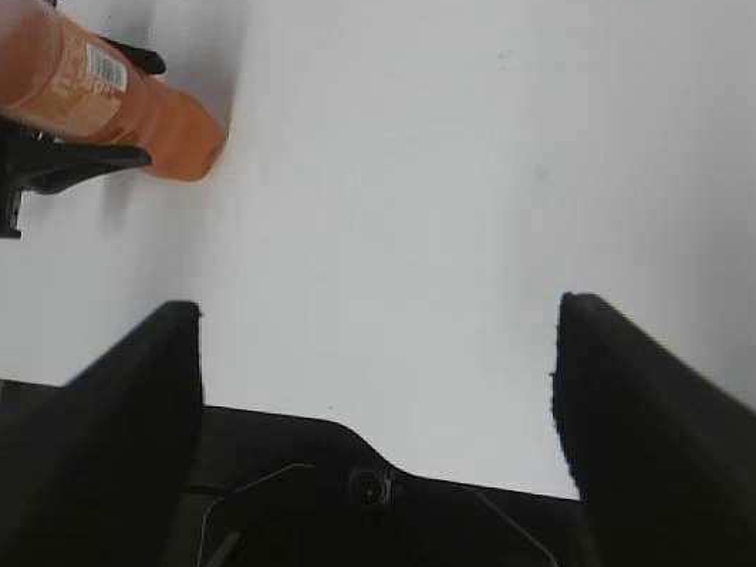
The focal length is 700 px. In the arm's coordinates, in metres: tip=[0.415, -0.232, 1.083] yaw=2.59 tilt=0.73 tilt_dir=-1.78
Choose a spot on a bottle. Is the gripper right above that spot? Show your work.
Bottle: pixel (6, 53)
Spot straight below the gripper: (524, 373)
Offset right in the picture ≈ -0.210 m
Offset up in the picture ≈ 0.144 m
Picture right, in the arm's axes = (cos(yaw), sin(yaw)) = (cos(2.59), sin(2.59)) = (-0.852, 0.524)
Picture up, in the arm's axes = (-sin(yaw), cos(yaw)) = (-0.524, -0.852)
Move = offset right · picture right + offset up · picture up = -0.210 · (-0.852, 0.524) + 0.144 · (-0.524, -0.852) = (0.103, -0.233) m
Goal = tip + move = (0.415, -0.232) + (0.103, -0.233) = (0.518, -0.465) m
Distance to move = √(0.103² + (-0.233)²) = 0.255 m
Lined up (within 0.02 m)? 0.255 ≥ 0.02, so no
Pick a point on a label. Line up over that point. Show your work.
Label: pixel (81, 97)
Spot straight below the gripper: (524, 373)
Offset right in the picture ≈ -0.206 m
Offset up in the picture ≈ 0.142 m
Picture right, in the arm's axes = (cos(yaw), sin(yaw)) = (cos(2.59), sin(2.59)) = (-0.852, 0.524)
Picture up, in the arm's axes = (-sin(yaw), cos(yaw)) = (-0.524, -0.852)
Move = offset right · picture right + offset up · picture up = -0.206 · (-0.852, 0.524) + 0.142 · (-0.524, -0.852) = (0.101, -0.229) m
Goal = tip + move = (0.415, -0.232) + (0.101, -0.229) = (0.516, -0.461) m
Distance to move = √(0.101² + (-0.229)²) = 0.250 m
Lined up before the move (within 0.02 m)? 0.250 ≥ 0.02, so no
